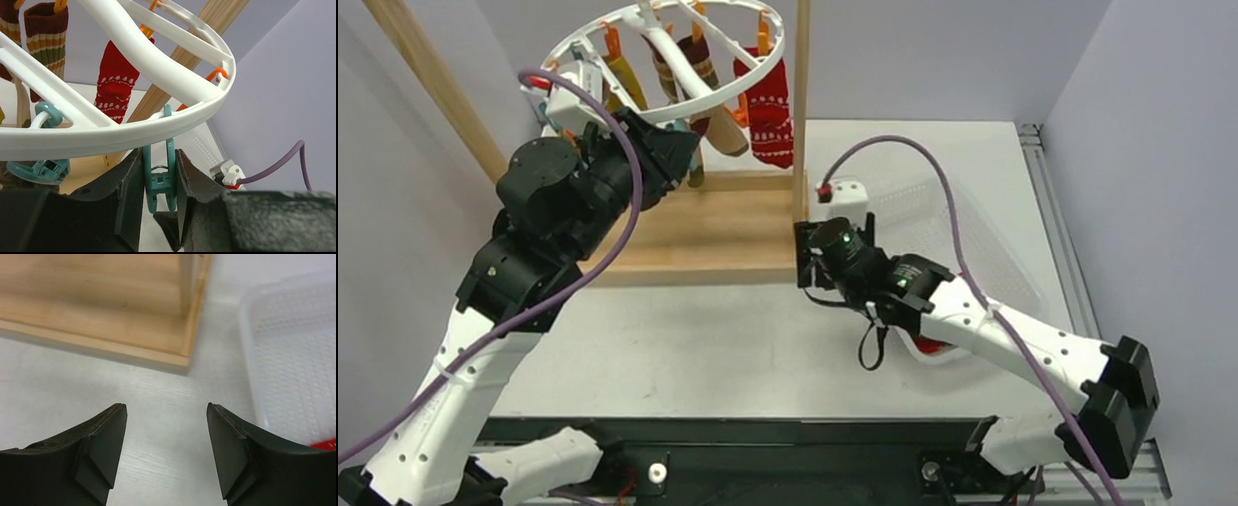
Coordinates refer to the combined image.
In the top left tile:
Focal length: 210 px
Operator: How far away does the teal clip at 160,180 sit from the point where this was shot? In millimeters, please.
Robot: 129 mm
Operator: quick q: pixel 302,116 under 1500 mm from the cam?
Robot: yes
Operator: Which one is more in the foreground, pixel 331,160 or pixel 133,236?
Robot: pixel 133,236
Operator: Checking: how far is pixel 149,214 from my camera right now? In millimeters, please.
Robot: 596 mm
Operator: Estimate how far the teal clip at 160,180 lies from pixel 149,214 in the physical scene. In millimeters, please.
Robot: 517 mm
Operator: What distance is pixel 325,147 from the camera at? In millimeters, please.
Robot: 647 mm
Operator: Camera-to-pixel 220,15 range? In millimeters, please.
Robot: 256 mm
